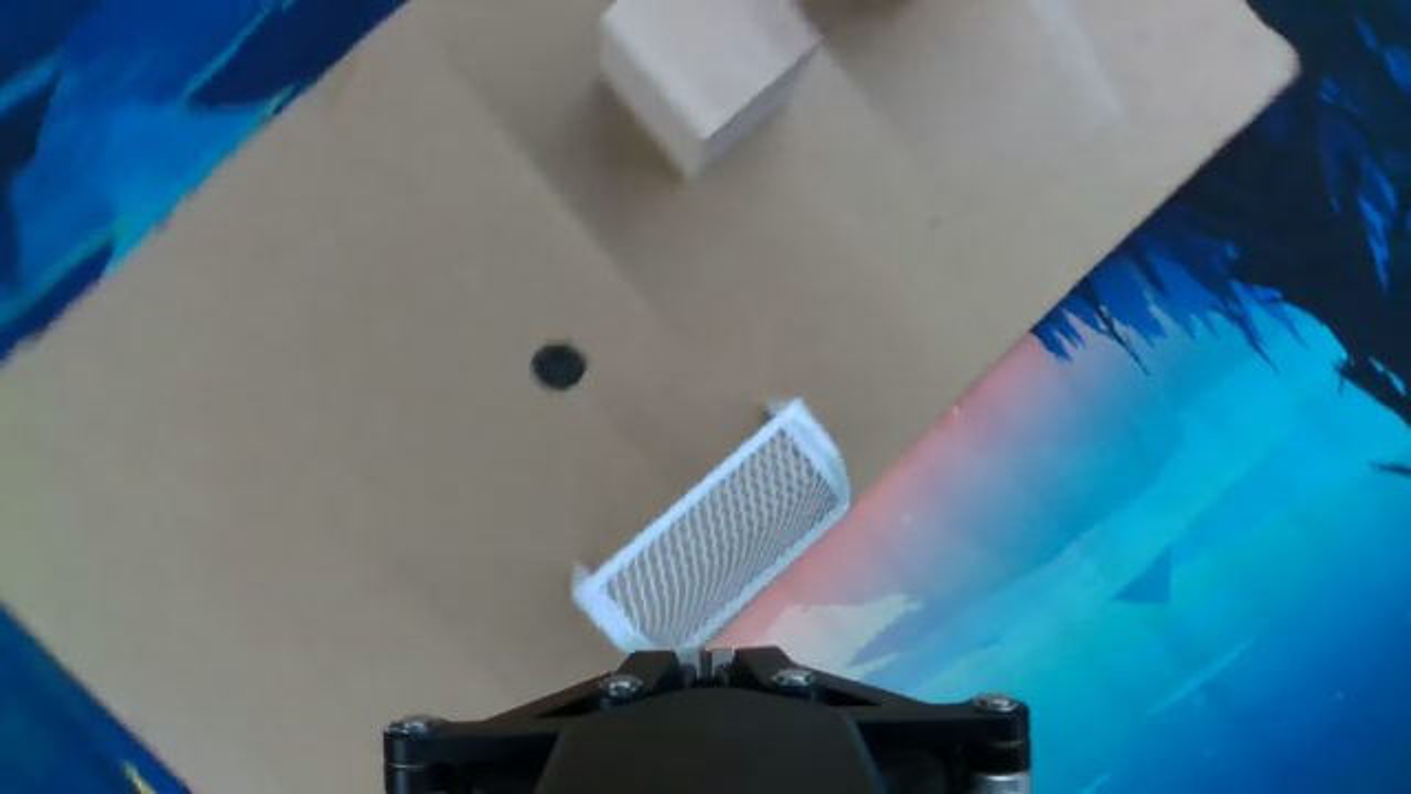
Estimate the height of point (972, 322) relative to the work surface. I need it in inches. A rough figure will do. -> 0
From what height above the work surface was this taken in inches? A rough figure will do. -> 17
